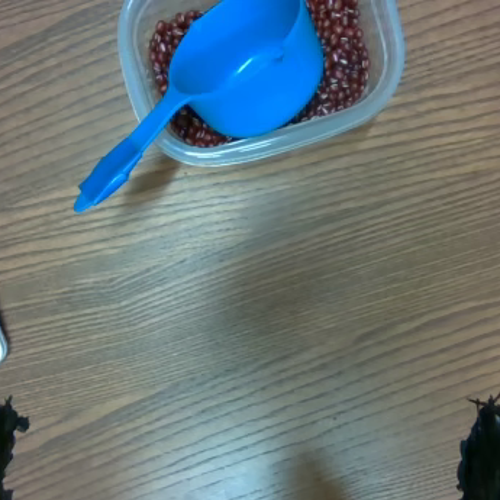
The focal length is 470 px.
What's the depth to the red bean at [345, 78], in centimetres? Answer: 30.2 cm
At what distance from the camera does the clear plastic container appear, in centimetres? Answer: 27.1 cm
